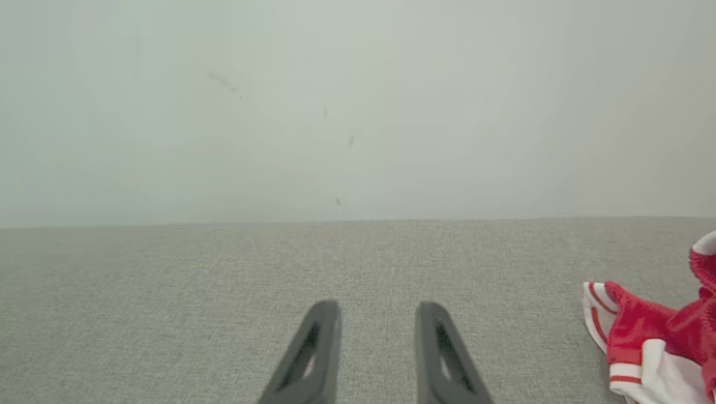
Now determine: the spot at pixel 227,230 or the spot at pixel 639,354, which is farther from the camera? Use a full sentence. Ranking the spot at pixel 227,230 and the spot at pixel 639,354 by depth, the farther comes out as the spot at pixel 227,230.
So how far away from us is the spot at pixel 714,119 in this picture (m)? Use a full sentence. The spot at pixel 714,119 is at a depth of 0.646 m.
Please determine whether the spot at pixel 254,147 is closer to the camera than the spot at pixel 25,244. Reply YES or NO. NO
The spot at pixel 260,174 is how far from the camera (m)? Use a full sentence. The camera's distance to the spot at pixel 260,174 comes out to 0.754 m.
